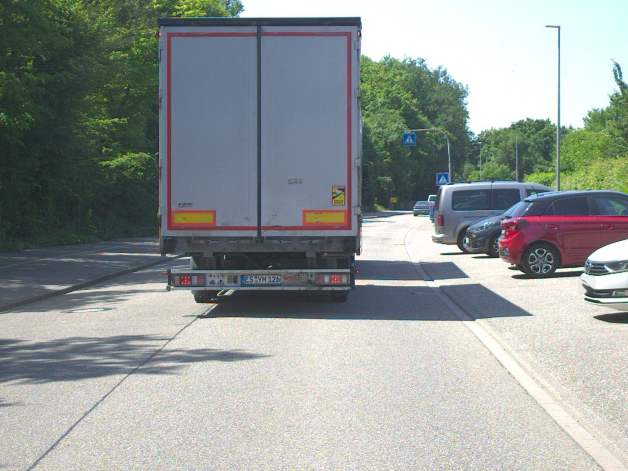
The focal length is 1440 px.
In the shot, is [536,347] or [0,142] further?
[0,142]

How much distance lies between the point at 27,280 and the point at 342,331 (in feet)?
37.7

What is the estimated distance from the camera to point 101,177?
166 ft

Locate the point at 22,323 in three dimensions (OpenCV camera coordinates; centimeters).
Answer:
(-358, 107, 1779)

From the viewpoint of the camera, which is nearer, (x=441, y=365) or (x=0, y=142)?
(x=441, y=365)

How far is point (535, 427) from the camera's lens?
9.48 m

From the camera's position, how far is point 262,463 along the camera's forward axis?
26.8 ft

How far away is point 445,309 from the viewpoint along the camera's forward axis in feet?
61.7

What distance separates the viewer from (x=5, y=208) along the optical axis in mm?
41605

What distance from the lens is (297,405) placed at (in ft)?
33.7

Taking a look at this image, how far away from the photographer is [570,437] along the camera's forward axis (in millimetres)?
9034

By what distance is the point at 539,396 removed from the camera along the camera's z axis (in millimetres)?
10777

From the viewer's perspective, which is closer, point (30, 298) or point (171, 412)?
point (171, 412)

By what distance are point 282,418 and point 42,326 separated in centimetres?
790

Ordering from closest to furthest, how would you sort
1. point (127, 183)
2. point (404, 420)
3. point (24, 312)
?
point (404, 420) < point (24, 312) < point (127, 183)

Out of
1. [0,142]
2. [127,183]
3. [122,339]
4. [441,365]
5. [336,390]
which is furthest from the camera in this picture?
[127,183]

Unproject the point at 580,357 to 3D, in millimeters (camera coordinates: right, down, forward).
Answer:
(2382, 1088, 12865)

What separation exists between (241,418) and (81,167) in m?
38.7

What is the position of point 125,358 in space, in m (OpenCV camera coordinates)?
(-1.75, 1.14, 13.43)

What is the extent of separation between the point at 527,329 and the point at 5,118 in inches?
1051

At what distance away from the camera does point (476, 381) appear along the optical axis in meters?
11.5

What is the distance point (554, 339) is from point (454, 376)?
113 inches

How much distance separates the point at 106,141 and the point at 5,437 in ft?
130
